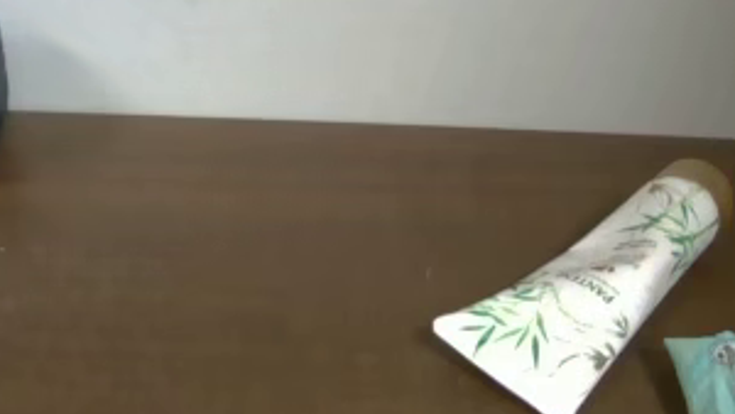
Please report the distance between the lens and the tube at (586, 290). Give it in millimetres. Spell it out.
Answer:
three hundred eighty-eight millimetres
What's the z-distance of the spot at (601, 126) from the camera (millimetres)? Spell it out.
Answer:
six hundred forty-six millimetres
What's the camera depth reading for the spot at (3, 172) (millimetres)? Spell it out.
Answer:
five hundred nineteen millimetres
Need depth of the spot at (33, 153) from the camera. Give it in millimetres. Spell it out.
Answer:
five hundred forty-eight millimetres
Depth check: is the spot at (674, 238) in front of the spot at (540, 172) from the camera's point of view? Reply YES or NO.
Answer:
YES
Distance of the spot at (202, 231) from camera < 890 millimetres? Reply YES or NO.
Answer:
YES
The spot at (491, 251) is how far from the camera (millimetres)? Spell it out.
Answer:
four hundred seventy-seven millimetres
